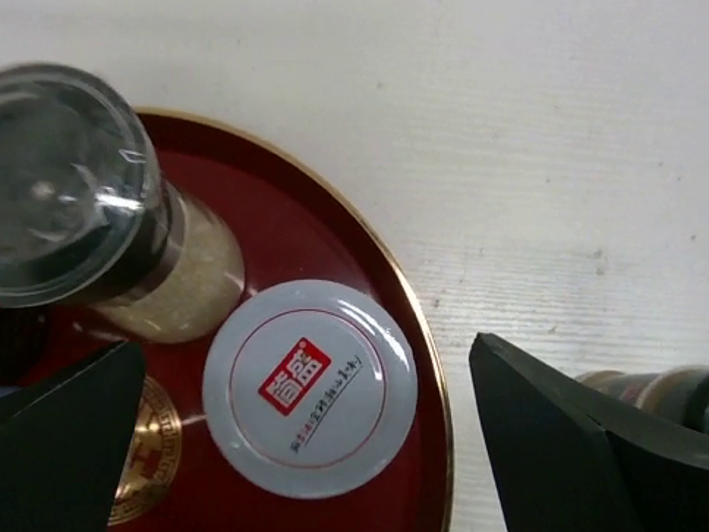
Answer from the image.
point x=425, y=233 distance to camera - 10.7 inches.
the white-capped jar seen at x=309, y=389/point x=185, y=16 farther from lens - Point x=185, y=16.
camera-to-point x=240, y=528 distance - 9.6 inches.
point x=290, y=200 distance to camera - 10.6 inches.
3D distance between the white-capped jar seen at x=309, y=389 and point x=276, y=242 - 4.7 inches.
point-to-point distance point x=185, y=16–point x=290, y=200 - 4.7 inches.
